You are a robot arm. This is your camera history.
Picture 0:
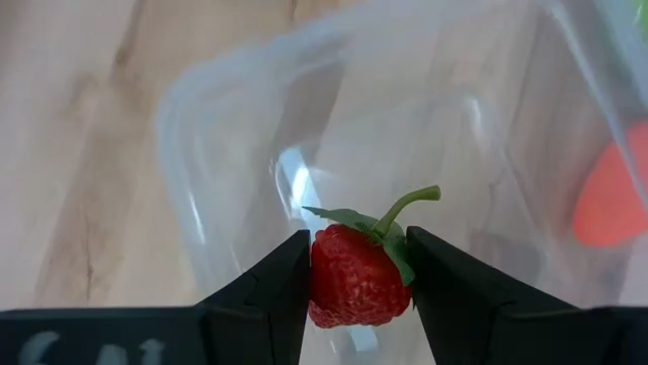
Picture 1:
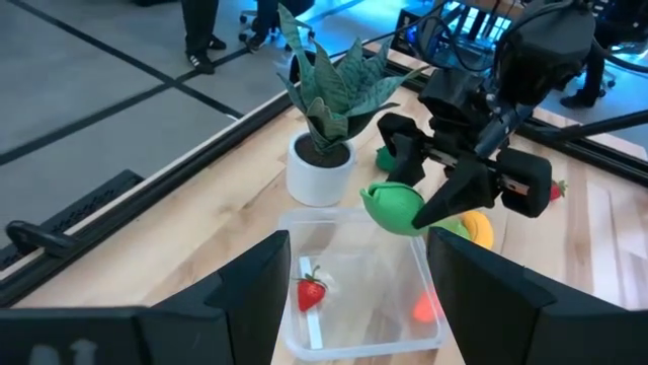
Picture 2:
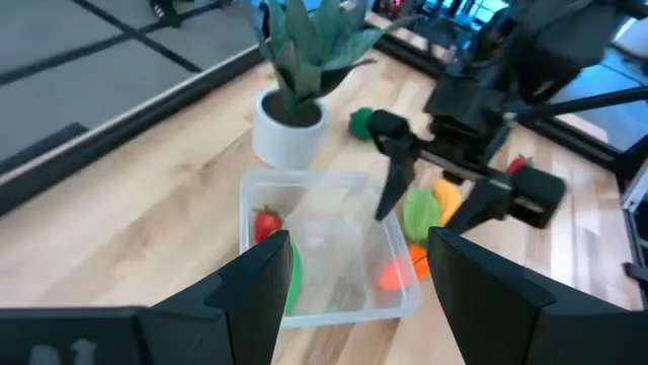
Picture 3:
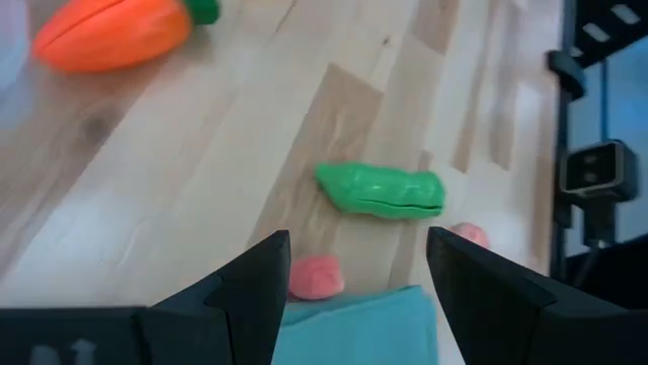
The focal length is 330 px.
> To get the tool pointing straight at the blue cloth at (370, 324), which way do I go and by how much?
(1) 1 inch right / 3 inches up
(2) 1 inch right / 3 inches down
(2) 1 inch right / 3 inches down
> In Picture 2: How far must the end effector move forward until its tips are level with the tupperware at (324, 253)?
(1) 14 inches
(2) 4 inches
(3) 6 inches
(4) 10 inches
(4) 10 inches
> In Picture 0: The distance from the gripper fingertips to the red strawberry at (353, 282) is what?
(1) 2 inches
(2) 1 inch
(2) 1 inch
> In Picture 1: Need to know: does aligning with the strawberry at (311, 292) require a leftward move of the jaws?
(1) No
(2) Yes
(2) Yes
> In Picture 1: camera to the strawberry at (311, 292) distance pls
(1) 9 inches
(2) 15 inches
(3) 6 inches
(2) 15 inches
